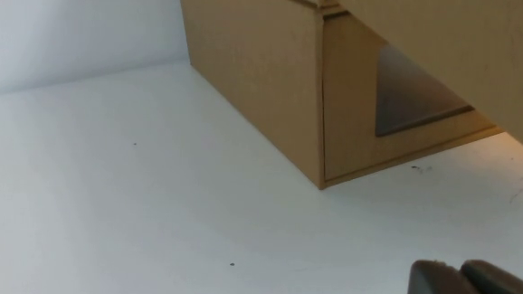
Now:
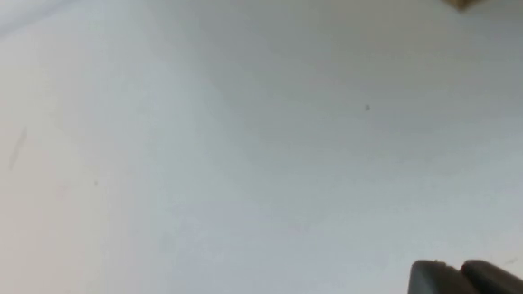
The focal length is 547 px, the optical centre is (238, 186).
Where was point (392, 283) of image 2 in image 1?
out of view
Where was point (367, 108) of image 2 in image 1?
[226, 263]
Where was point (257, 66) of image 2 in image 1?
[128, 203]
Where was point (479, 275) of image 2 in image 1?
on the gripper
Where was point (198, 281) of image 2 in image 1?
out of view
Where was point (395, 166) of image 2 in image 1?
out of view
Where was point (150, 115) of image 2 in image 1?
[5, 236]
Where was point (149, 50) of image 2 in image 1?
[19, 167]
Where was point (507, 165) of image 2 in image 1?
out of view
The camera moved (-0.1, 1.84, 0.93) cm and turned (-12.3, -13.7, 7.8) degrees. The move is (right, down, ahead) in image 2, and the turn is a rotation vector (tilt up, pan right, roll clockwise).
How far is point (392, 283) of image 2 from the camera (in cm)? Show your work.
Same point in image 1: out of view, so can't triangulate
Depth ≈ 26.1 cm
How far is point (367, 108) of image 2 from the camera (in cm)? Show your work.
Same point in image 1: (226, 263)
Lens distortion: small
Corrected for the turn = (226, 263) rotated by (12.3, 13.7, -7.8) degrees = (361, 137)
Disparity in y = 137 - 108 = 29 px
Pixels from centre = 137 - 186 = -49 px
Depth = (focal length * move down - pixels from centre * move ahead) / disparity = (547 * 1.84 - (-49) * 0.93) / 29 = (1006.48 - (-45.57)) / 29 = 1052.05 / 29 = 36.3 cm
